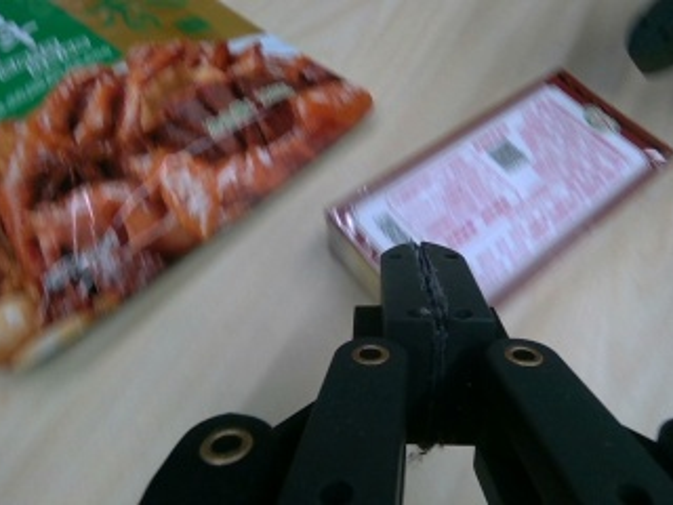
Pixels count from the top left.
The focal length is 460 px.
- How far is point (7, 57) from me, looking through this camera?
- 206 mm.
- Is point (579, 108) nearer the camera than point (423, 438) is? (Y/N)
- N.
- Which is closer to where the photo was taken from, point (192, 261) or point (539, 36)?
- Point (192, 261).
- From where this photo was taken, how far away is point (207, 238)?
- 165 mm.
